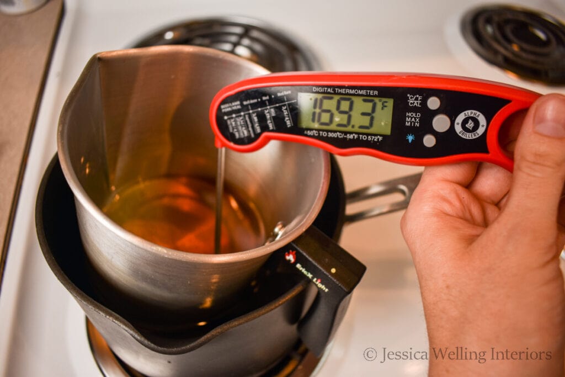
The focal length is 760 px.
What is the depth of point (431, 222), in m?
0.387
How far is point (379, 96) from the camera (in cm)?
36.8
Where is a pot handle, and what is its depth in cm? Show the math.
Location: (327, 282)
Opposite edges: (316, 228), (320, 355)
Span in pixels = √((320 − 316)² + (355 − 228)²) = 127 px
Physical span ≈ 6.1 cm
Distance = focal length × physical span / span in pixels = 760 × 6.1 / 127 = 36.5 cm
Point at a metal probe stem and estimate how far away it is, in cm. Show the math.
Location: (218, 197)
Opposite edges: (216, 253), (222, 147)
Span in pixels = √((222 − 216)² + (253 − 147)²) = 106 px
Physical span ≈ 6.4 cm
Distance = focal length × physical span / span in pixels = 760 × 6.4 / 106 = 45.9 cm
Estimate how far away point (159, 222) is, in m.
0.485
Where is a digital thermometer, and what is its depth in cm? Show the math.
Location: (370, 115)
Opposite edges: (212, 110), (526, 108)
Span in pixels = √((526 − 212)² + (110 − 108)²) = 314 px
Physical span ≈ 15.4 cm
Distance = focal length × physical span / span in pixels = 760 × 15.4 / 314 = 37.3 cm
